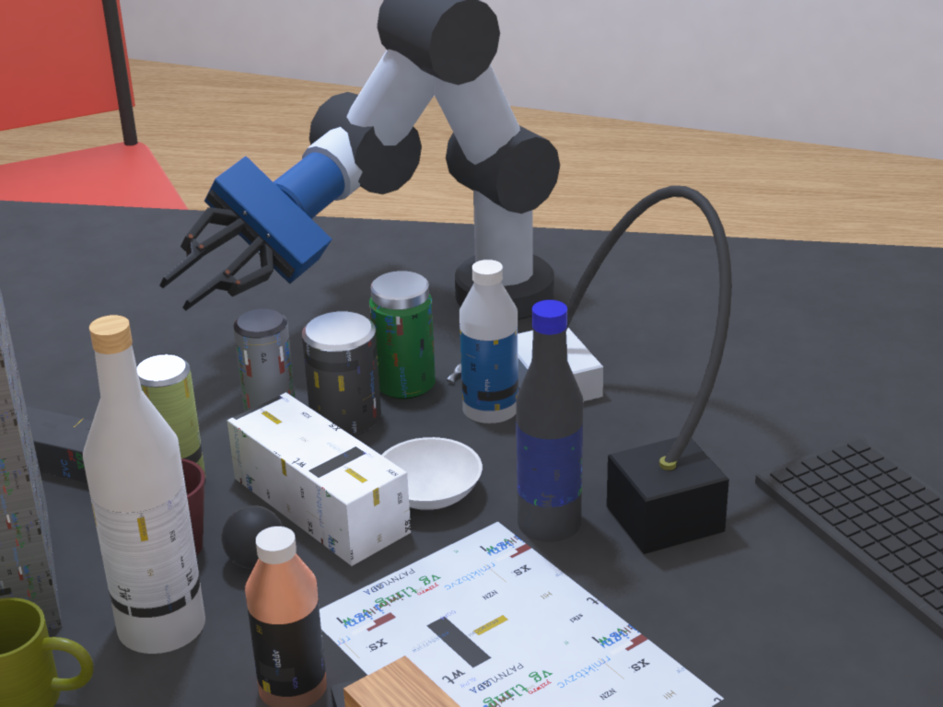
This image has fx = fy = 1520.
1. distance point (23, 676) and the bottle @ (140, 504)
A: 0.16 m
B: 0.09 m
A
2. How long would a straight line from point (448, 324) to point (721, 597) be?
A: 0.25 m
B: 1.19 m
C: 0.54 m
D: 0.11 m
C
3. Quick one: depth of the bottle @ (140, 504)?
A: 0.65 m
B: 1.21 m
B
